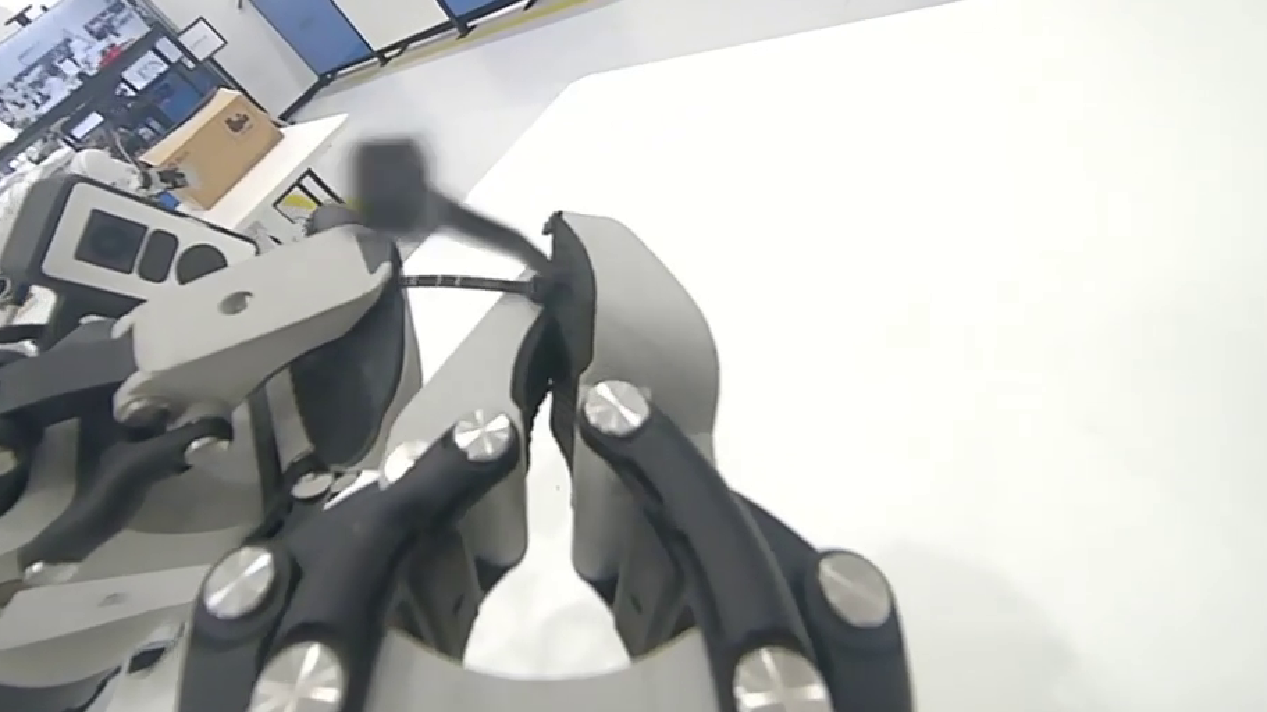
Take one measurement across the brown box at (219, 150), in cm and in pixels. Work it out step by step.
Physical span ≈ 17.7 cm
Endpoints: (189, 120), (243, 175)
Span in the image = √((243 − 189)² + (175 − 120)²) = 77 px
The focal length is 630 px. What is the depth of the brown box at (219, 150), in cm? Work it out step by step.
Depth = focal length × physical span / span in the image = 630 × 17.7 / 77 = 144.8 cm
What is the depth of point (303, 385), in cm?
13.3
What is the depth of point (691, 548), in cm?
7.2
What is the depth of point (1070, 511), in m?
0.197
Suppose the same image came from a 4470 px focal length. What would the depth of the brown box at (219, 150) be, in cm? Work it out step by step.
Depth = focal length × physical span / span in the image = 4470 × 17.7 / 77 = 1027.5 cm
